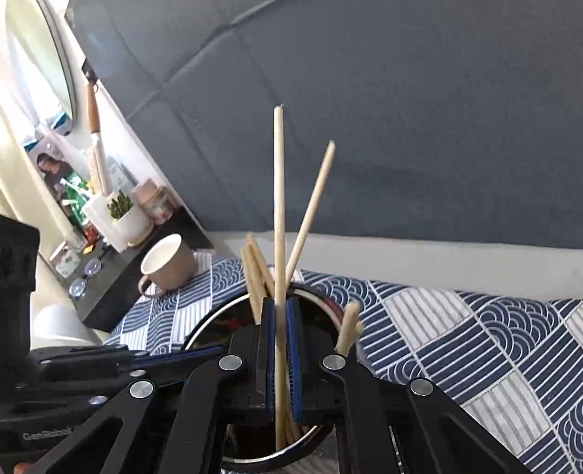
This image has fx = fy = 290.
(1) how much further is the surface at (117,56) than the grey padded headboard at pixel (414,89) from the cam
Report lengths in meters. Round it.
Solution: about 0.14 meters
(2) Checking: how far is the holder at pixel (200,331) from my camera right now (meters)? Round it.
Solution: about 0.16 meters
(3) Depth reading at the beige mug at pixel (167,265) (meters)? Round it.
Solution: about 0.45 meters
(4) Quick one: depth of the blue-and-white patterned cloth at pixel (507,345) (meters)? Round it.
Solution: about 0.20 meters
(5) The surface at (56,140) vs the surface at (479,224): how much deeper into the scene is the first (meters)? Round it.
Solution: about 0.54 meters
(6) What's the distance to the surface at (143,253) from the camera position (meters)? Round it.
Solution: about 0.56 meters
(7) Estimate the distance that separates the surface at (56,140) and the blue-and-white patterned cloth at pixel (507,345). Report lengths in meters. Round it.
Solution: about 1.38 meters
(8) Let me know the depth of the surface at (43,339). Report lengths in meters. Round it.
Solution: about 0.47 meters
